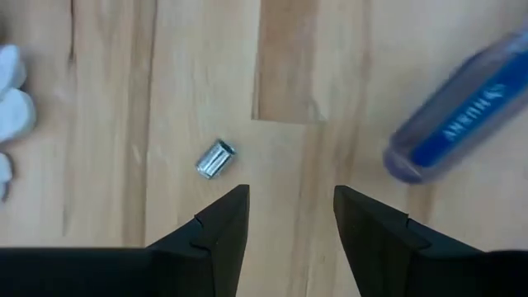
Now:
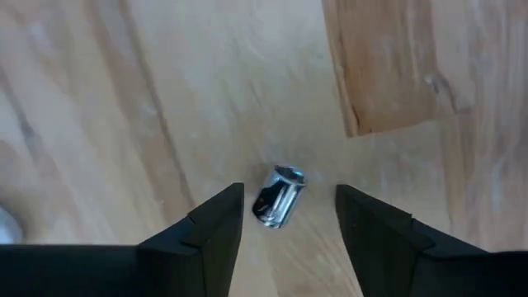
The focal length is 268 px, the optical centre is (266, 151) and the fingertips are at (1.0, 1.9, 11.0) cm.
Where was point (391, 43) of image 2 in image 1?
[289, 70]
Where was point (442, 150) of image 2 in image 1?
[304, 145]
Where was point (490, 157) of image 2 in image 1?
[330, 159]
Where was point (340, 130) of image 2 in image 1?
[248, 112]
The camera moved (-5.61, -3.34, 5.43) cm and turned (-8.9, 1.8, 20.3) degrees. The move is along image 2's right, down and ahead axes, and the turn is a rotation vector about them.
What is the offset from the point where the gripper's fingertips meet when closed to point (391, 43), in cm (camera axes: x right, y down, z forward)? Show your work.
Match in image 1: (289, 70)
Lens distortion: small
Without the rotation = (289, 70) rotated by (8.9, -1.8, -20.3) degrees = (243, 21)
Disparity in x = 243 − 391 = -148 px
Pixels from centre = 243 − 266 = -23 px
Depth = (focal length × move right − pixels from centre × move ahead) ÷ disparity = (268 × (-5.61) − (-23) × 5.43) ÷ (-148) = (-1503.48 − (-124.89)) ÷ (-148) = -1378.59 ÷ (-148) = 9.3 cm
Right of the camera = (x − centre x) × depth ÷ focal length = (391 − 266) × 9.3 ÷ 268 = 4.3 cm
Down from the camera = (y − centre y) × depth ÷ focal length = (43 − 151) × 9.3 ÷ 268 = -3.7 cm
From the fingertips = (right, down, depth) − fingertips = (4.3, -3.7, 9.3) − (1.0, 1.9, 11.0) = (3.3, -5.6, -1.7) cm
Between the fingers? no
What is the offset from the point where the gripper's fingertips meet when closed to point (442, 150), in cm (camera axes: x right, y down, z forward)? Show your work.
Match in image 1: (304, 145)
Lens distortion: small
Without the rotation = (304, 145) rotated by (8.9, -1.8, -20.3) degrees = (284, 92)
Disparity in x = 284 − 442 = -158 px
Pixels from centre = 284 − 266 = 18 px
Depth = (focal length × move right − pixels from centre × move ahead) ÷ disparity = (268 × (-5.61) − 18 × 5.43) ÷ (-158) = (-1503.48 − 97.74) ÷ (-158) = -1601.22 ÷ (-158) = 10.1 cm
Right of the camera = (x − centre x) × depth ÷ focal length = (442 − 266) × 10.1 ÷ 268 = 6.6 cm
Down from the camera = (y − centre y) × depth ÷ focal length = (150 − 151) × 10.1 ÷ 268 = 0.0 cm
From the fingertips = (right, down, depth) − fingertips = (6.6, 0.0, 10.1) − (1.0, 1.9, 11.0) = (5.6, -1.9, -0.9) cm
Between the fingers? no
